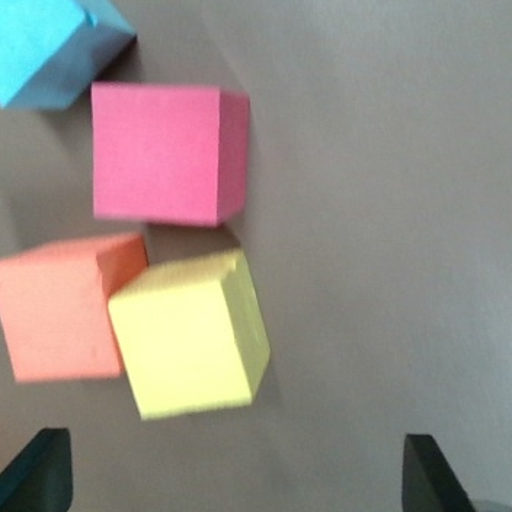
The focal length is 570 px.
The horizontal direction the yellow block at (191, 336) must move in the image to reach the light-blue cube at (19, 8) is left.
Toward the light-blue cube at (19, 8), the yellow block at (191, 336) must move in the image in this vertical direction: up.
